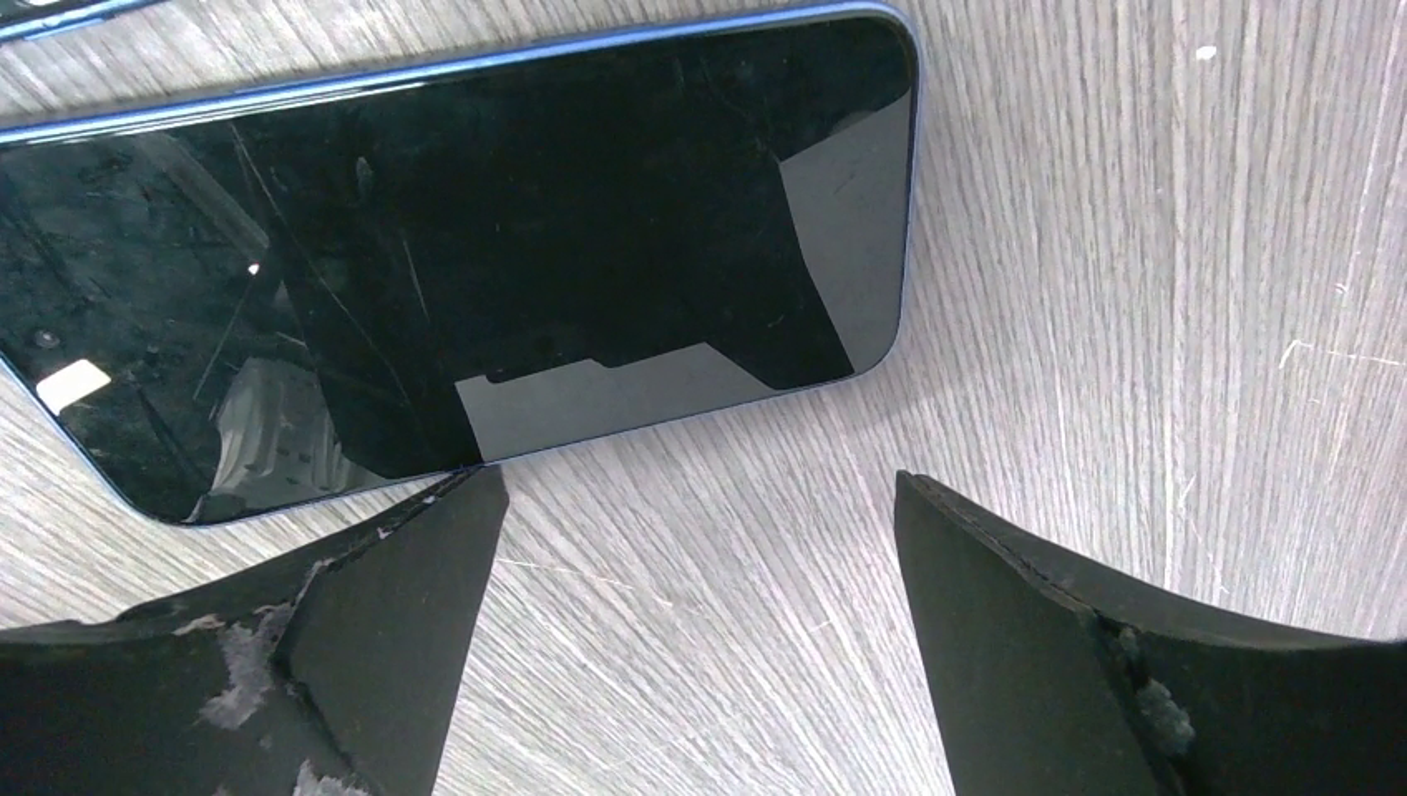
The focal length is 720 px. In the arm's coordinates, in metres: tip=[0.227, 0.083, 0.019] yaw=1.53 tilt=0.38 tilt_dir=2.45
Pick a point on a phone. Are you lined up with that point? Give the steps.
Phone: at (364, 281)
Where the gripper would land: (681, 449)
Offset right in the picture ≈ -0.053 m
Offset up in the picture ≈ 0.049 m
Picture right, in the arm's axes = (cos(yaw), sin(yaw)) = (cos(1.53), sin(1.53)) = (0.041, 0.999)
Picture up, in the arm's axes = (-sin(yaw), cos(yaw)) = (-0.999, 0.041)
Move = offset right * picture right + offset up * picture up = -0.053 * (0.041, 0.999) + 0.049 * (-0.999, 0.041) = (-0.051, -0.051) m
Goal = tip + move = (0.227, 0.083) + (-0.051, -0.051) = (0.176, 0.032) m
Distance to move = sqrt((-0.051)^2 + (-0.051)^2) = 0.072 m
Lined up (within 0.02 m)? 0.072 >= 0.02, so no
